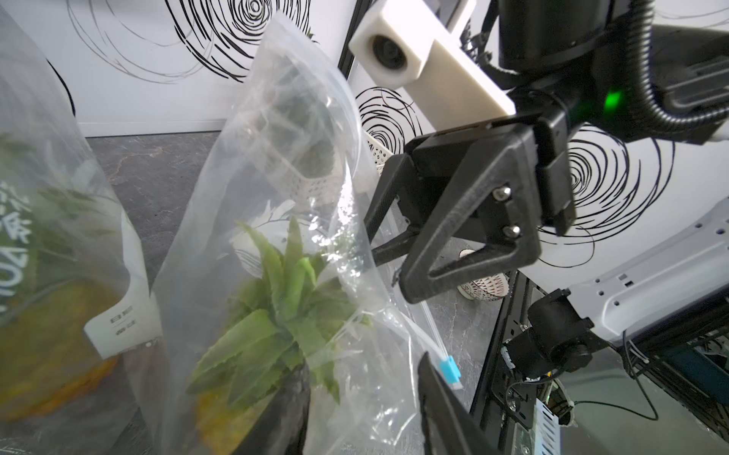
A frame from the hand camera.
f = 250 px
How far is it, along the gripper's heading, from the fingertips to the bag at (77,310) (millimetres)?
Around 72 millimetres
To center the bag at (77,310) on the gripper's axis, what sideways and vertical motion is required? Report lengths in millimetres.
199 millimetres left / 39 millimetres down
